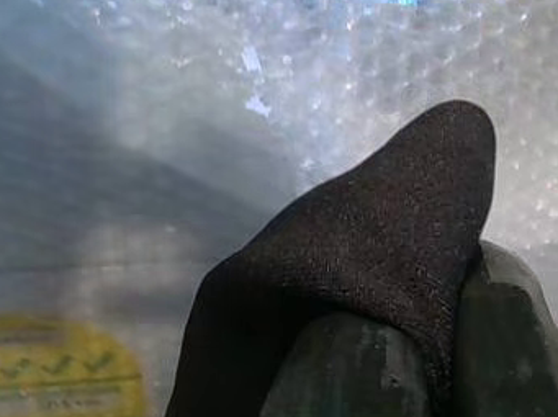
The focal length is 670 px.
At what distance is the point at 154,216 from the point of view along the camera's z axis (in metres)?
0.214

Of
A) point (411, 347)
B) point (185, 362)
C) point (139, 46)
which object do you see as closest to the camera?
point (411, 347)

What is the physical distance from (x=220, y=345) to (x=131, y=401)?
0.614 feet

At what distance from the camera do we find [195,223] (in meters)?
0.219

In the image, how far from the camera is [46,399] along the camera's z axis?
246 mm

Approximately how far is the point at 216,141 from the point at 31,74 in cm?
5.5

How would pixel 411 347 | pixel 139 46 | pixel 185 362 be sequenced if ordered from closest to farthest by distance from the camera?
pixel 411 347
pixel 185 362
pixel 139 46

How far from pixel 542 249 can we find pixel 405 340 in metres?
0.216

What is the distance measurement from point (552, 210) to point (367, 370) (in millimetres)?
212

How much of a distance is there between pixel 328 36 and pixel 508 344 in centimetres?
15.5

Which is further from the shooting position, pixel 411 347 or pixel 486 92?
pixel 486 92

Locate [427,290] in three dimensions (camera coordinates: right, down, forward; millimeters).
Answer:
(16, 9, 71)

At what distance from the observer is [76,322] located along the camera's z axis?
229 millimetres

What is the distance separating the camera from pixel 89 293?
0.223m

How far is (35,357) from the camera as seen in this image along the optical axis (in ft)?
0.766

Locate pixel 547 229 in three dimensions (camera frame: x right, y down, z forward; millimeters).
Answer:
(107, 9, 256)

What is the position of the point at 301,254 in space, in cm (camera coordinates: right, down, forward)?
(0.3, 0.5, 7.5)

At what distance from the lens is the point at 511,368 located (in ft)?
0.201

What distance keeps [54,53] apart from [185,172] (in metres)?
0.051

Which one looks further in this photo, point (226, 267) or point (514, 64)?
point (514, 64)

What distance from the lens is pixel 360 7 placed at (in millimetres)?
202

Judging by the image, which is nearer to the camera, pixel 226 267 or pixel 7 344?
pixel 226 267

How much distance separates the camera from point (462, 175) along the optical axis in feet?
0.301
